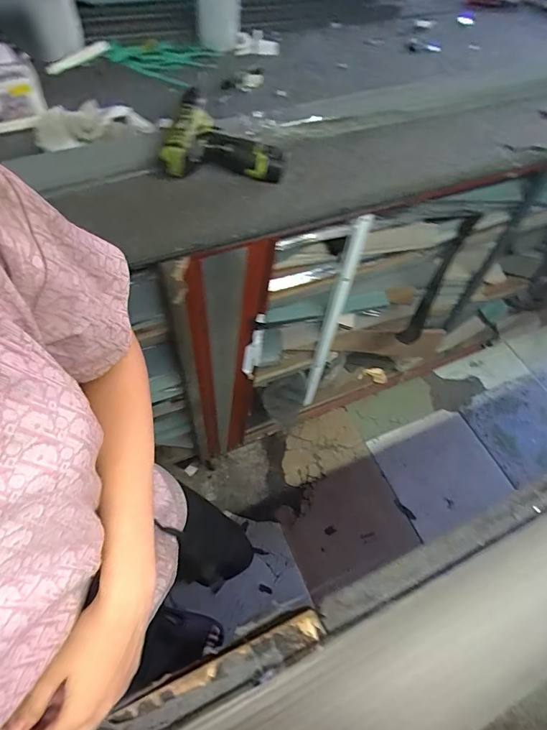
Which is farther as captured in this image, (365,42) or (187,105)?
(365,42)

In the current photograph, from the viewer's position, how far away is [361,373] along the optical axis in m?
1.516

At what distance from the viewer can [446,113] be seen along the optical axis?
2.640 feet

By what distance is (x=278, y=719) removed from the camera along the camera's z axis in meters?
0.392

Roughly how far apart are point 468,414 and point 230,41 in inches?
56.19

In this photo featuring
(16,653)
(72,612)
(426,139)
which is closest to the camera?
(16,653)

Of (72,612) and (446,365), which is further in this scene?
(446,365)

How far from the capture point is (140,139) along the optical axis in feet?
2.210

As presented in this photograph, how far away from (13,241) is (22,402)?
91mm

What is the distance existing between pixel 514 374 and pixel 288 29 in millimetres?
1501

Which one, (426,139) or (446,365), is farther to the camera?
(446,365)

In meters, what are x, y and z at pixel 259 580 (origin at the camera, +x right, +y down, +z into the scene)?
(-0.043, 0.658, 1.306)

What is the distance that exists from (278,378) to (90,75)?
79.3 cm

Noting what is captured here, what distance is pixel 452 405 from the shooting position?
5.980ft

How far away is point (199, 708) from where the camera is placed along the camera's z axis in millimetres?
405

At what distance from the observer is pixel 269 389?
123.2 centimetres

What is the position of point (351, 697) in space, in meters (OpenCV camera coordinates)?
(0.073, 0.309, 0.399)

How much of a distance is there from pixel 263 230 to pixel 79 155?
30.4 centimetres

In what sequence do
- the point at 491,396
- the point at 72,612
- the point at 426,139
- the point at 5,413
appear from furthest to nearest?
the point at 491,396
the point at 426,139
the point at 72,612
the point at 5,413

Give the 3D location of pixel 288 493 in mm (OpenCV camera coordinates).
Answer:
(53, 439, 1460)

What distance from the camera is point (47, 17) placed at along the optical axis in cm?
78.8

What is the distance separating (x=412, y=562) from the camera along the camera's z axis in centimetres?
48.9

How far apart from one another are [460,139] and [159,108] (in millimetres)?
550
